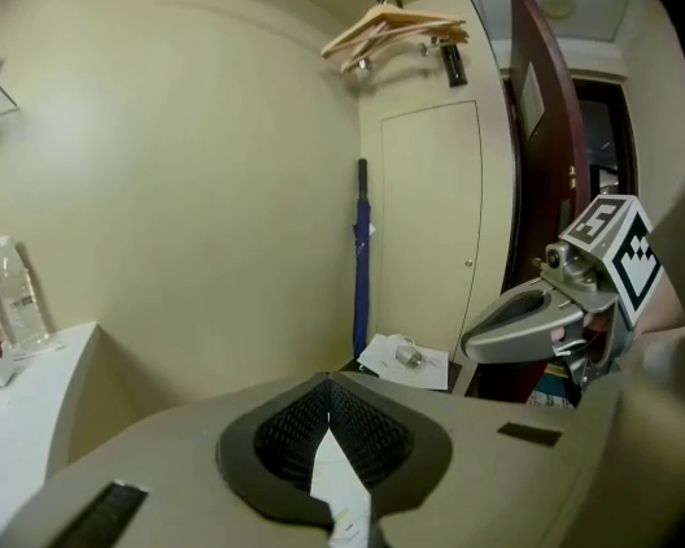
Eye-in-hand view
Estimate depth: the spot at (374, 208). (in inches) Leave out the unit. 31
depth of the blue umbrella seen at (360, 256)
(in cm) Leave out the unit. 77
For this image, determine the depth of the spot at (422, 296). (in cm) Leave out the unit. 73
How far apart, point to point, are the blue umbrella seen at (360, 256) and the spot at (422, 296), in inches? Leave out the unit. 11
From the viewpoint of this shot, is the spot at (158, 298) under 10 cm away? No.
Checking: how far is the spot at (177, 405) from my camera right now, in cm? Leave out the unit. 37
